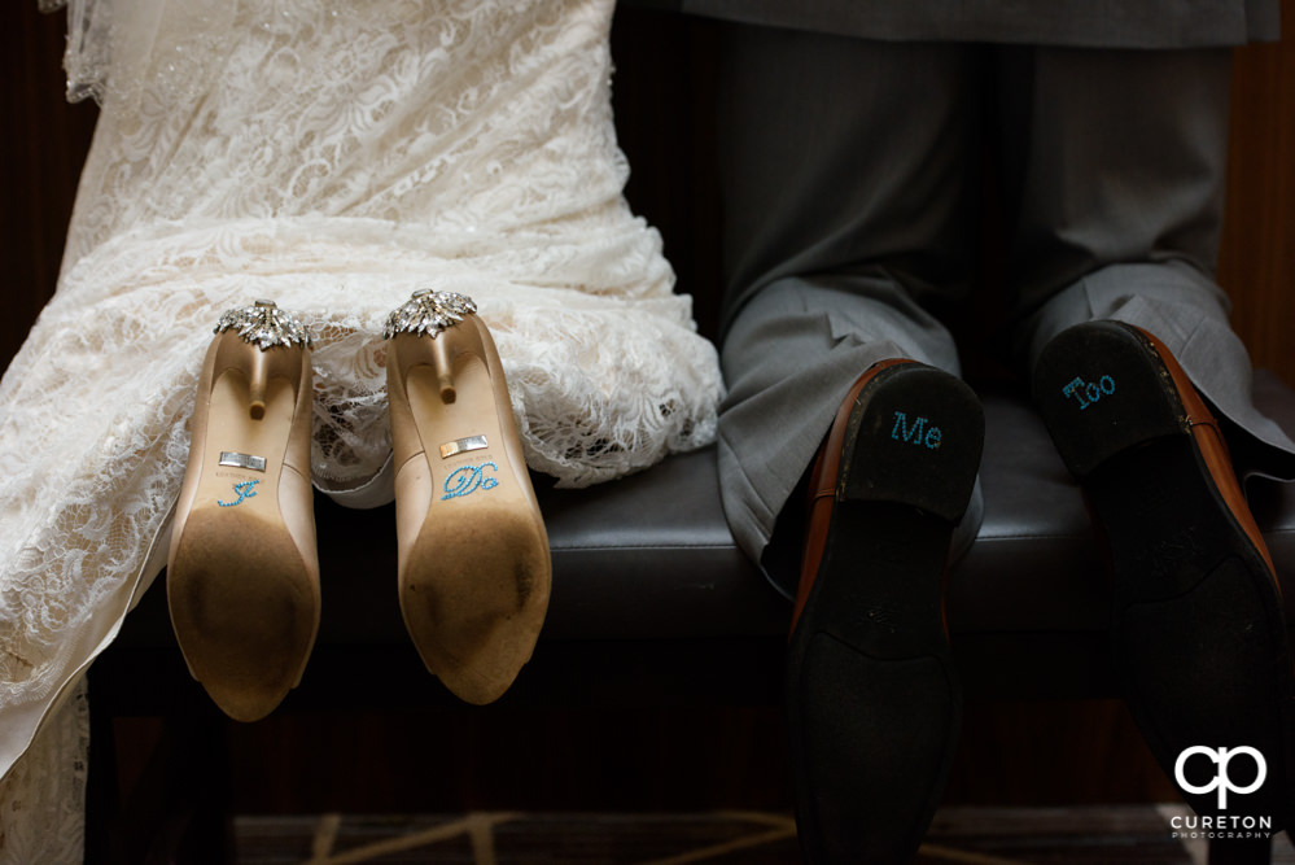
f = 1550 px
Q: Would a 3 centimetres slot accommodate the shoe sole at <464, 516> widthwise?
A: nope
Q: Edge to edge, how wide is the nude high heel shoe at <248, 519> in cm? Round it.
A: I'd estimate 7 centimetres.
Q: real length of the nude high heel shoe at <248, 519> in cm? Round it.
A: My estimate is 22 centimetres.
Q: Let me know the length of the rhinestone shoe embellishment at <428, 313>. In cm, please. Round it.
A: Looks like 5 centimetres.
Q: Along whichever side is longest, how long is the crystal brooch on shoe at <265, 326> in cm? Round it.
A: My estimate is 5 centimetres.
